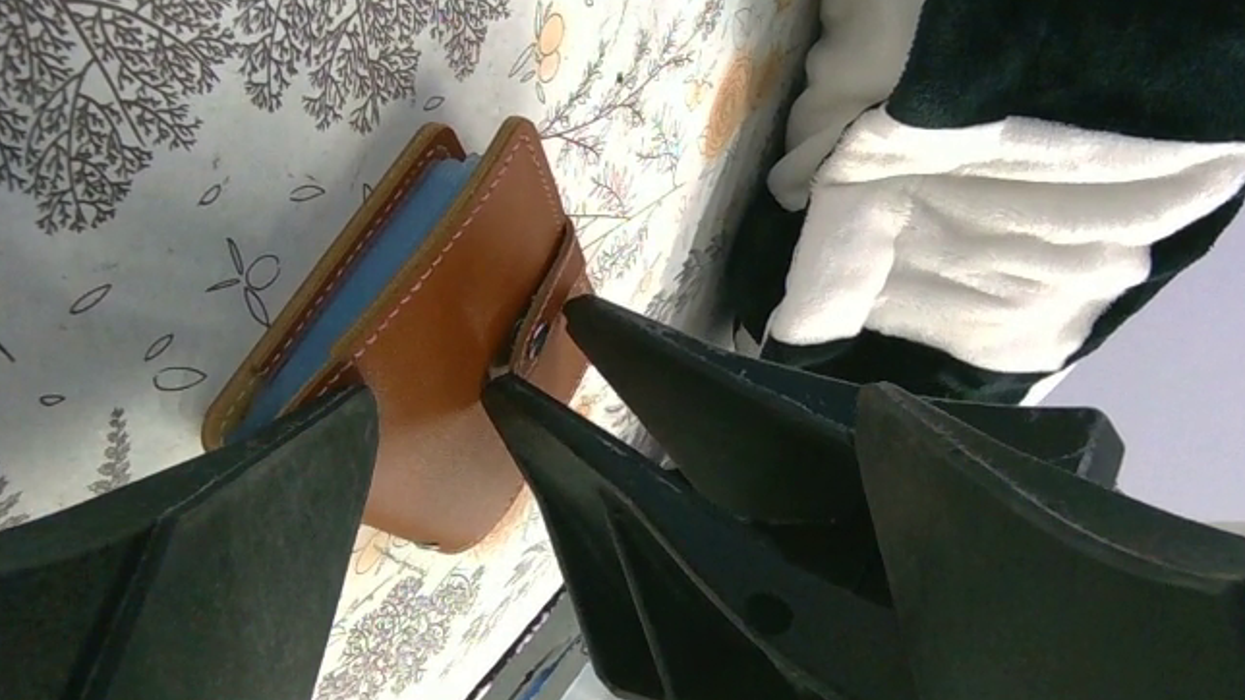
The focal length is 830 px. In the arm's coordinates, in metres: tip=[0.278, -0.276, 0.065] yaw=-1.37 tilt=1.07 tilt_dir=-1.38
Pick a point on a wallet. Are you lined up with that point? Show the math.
Wallet: at (422, 314)
Where the gripper would land if lowered straight down: (451, 312)
Offset right in the picture ≈ -0.007 m
Offset up in the picture ≈ 0.007 m
Picture right, in the arm's axes = (cos(yaw), sin(yaw)) = (cos(-1.37), sin(-1.37)) = (0.199, -0.980)
Picture up, in the arm's axes = (-sin(yaw), cos(yaw)) = (0.980, 0.199)
Move = offset right * picture right + offset up * picture up = -0.007 * (0.199, -0.980) + 0.007 * (0.980, 0.199) = (0.005, 0.008) m
Goal = tip + move = (0.278, -0.276) + (0.005, 0.008) = (0.283, -0.268) m
Length of the move = sqrt(0.005^2 + 0.008^2) = 0.009 m
Lined up (within 0.02 m)? 0.009 < 0.02, so yes
